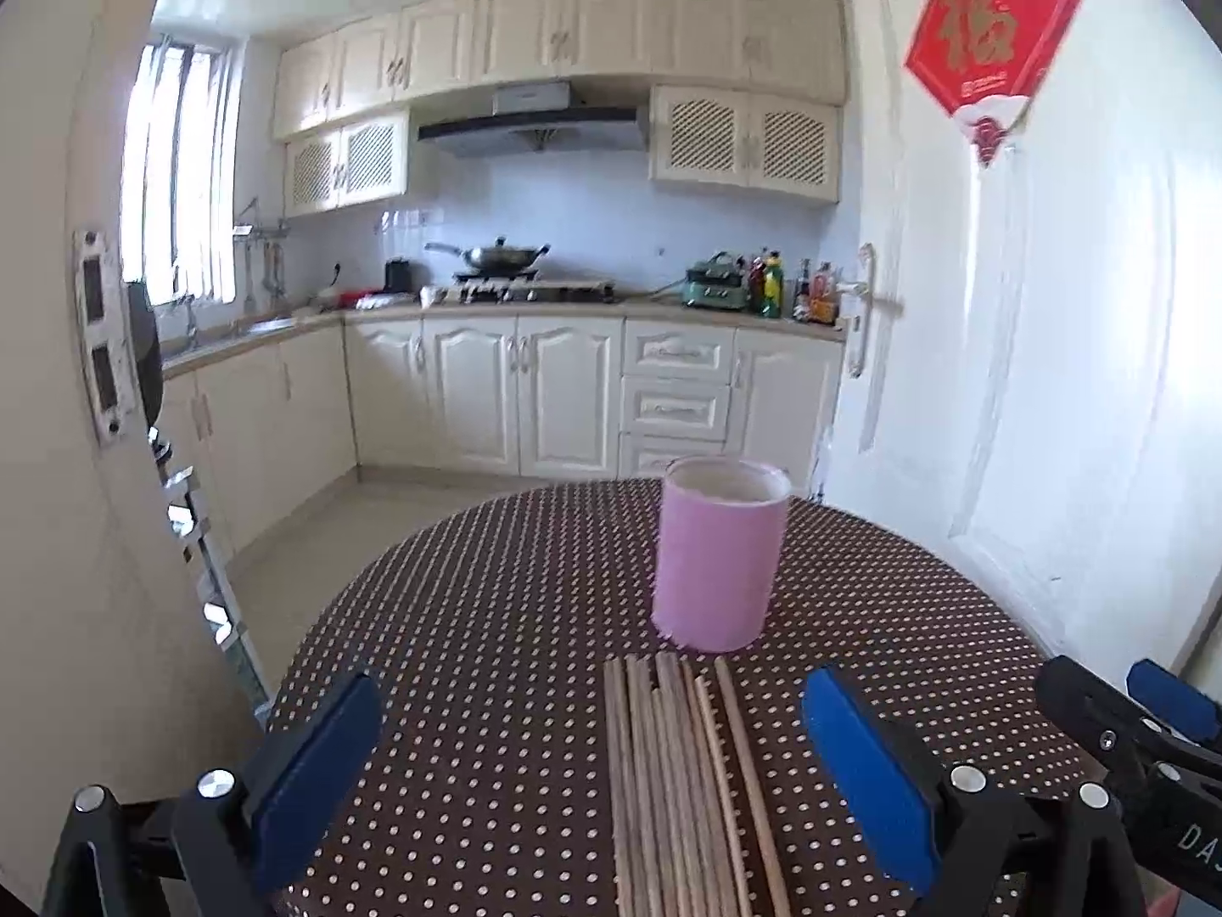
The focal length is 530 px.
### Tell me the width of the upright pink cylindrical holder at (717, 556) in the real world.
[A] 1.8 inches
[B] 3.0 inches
B

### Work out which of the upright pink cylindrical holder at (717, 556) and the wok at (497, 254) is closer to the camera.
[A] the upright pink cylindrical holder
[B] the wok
A

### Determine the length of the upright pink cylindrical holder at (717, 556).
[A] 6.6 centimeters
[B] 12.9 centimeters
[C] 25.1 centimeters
B

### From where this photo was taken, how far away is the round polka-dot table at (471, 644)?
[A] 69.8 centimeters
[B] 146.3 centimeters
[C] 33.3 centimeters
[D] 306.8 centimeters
C

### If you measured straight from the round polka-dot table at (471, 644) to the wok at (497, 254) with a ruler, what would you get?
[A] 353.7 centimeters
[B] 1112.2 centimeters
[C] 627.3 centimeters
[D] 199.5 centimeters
D

